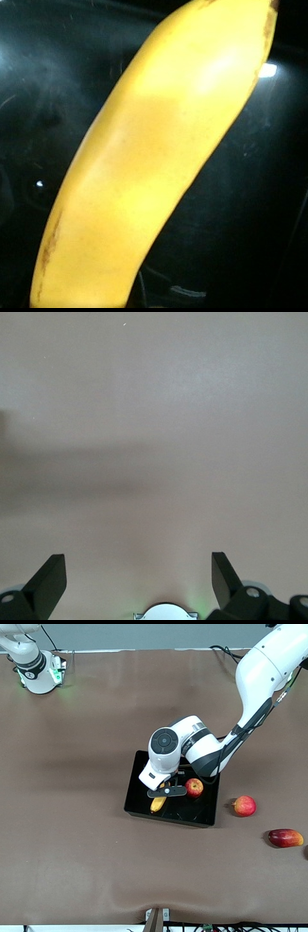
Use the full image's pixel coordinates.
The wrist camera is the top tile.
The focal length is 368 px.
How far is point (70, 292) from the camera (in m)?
0.124
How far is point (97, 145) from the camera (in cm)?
11.1
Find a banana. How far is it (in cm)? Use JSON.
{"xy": [157, 152], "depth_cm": 10.8}
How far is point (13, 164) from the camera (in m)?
0.212
